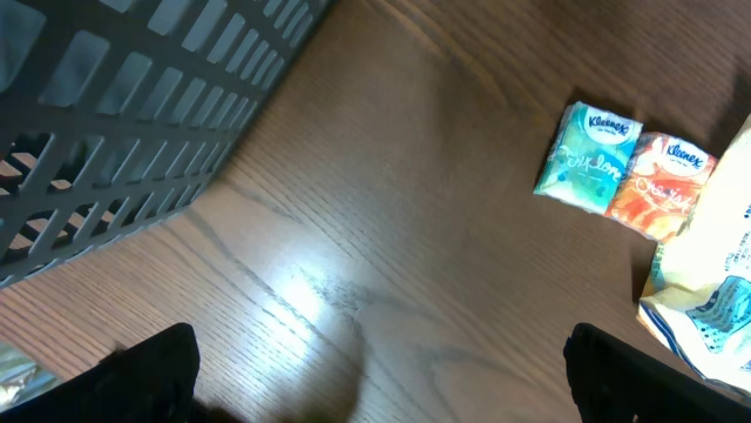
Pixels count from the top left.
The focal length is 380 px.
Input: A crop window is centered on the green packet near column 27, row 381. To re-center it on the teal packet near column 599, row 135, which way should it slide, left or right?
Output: Right
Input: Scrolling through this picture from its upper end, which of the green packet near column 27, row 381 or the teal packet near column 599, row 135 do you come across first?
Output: The teal packet
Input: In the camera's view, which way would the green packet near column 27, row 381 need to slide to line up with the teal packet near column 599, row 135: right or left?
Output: Right
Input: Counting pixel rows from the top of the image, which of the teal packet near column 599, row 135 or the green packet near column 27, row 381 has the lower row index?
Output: The teal packet
